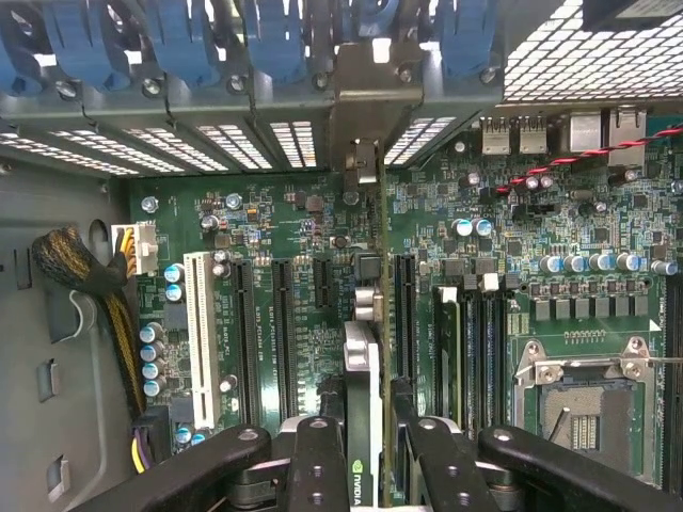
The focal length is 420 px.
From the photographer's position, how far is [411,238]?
0.699 ft

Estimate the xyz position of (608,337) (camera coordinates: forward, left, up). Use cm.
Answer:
(21.9, -14.1, -4.0)

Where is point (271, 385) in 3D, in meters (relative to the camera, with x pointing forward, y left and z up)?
(0.215, 0.035, -0.064)

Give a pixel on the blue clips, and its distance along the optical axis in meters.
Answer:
(272, 44), 0.088 meters

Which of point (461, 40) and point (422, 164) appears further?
point (422, 164)

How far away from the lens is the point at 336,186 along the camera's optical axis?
21.0cm

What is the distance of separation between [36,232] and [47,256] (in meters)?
0.018

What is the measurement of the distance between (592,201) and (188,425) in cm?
23.6

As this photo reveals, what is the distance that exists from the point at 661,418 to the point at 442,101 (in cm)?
22.6

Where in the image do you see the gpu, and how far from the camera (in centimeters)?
(363, 428), 13.6 centimeters

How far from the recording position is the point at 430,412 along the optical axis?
217 millimetres

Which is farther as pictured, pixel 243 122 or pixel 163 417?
pixel 163 417

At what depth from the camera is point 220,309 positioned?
211 millimetres

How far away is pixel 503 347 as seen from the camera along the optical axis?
0.215 metres

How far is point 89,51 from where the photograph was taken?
0.284 feet

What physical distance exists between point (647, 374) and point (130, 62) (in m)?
0.267

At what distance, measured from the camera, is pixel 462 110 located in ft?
0.366

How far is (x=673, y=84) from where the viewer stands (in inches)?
6.27
